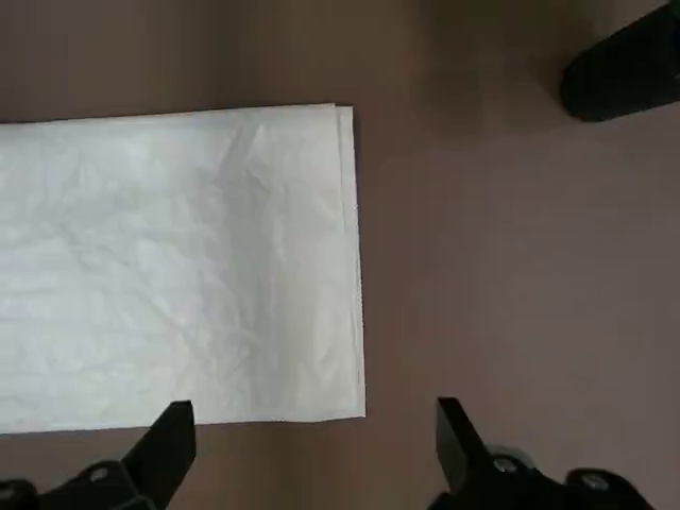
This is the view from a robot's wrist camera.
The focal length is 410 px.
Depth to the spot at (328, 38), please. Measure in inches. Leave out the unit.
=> 19.6
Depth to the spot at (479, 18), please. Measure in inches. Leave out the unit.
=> 19.4
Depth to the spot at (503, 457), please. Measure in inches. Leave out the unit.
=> 4.1
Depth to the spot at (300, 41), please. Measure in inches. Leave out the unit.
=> 19.6
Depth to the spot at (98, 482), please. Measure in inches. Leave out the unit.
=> 3.7
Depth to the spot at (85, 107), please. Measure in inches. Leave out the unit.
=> 19.7
